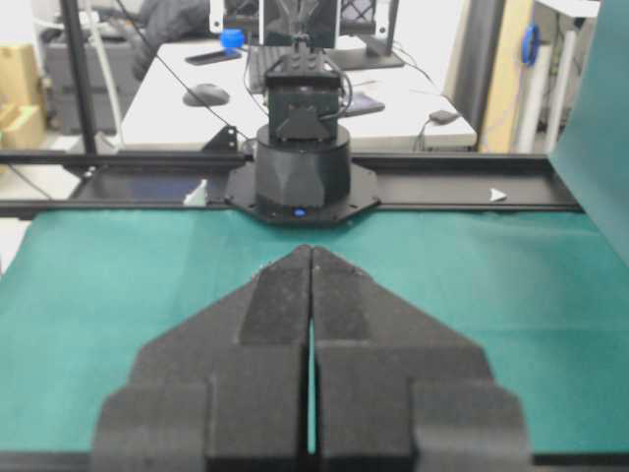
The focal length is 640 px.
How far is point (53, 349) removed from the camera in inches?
22.92

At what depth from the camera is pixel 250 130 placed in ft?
3.617

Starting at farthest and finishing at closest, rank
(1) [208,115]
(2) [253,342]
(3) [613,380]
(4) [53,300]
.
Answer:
(1) [208,115] → (4) [53,300] → (3) [613,380] → (2) [253,342]

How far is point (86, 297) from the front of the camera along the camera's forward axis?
0.654 metres

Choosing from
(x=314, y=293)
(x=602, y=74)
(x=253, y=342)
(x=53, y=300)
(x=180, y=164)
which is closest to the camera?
(x=253, y=342)

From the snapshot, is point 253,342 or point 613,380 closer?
point 253,342

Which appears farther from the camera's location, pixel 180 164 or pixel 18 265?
pixel 180 164

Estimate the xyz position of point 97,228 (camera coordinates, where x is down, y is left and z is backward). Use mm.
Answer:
(-20, 259, -779)

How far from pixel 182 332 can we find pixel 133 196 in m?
0.798

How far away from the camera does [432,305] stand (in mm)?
650

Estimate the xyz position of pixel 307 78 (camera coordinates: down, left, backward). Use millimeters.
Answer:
(-191, 4, -730)

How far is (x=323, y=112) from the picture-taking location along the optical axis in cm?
75.1

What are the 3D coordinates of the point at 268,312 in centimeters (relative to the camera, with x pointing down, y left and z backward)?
(1.1, 0.7, -11.0)

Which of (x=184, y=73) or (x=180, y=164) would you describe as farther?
(x=184, y=73)

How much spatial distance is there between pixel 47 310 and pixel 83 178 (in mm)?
327

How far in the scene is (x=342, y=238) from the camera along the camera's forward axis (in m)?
0.768

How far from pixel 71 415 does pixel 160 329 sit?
0.399ft

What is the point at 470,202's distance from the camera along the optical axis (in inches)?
33.74

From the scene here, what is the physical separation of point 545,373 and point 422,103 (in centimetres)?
81.2

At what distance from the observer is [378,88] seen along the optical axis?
4.458 ft

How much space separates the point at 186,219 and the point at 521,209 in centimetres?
43.2

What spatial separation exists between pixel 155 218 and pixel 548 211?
507 millimetres

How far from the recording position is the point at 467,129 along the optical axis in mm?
1155
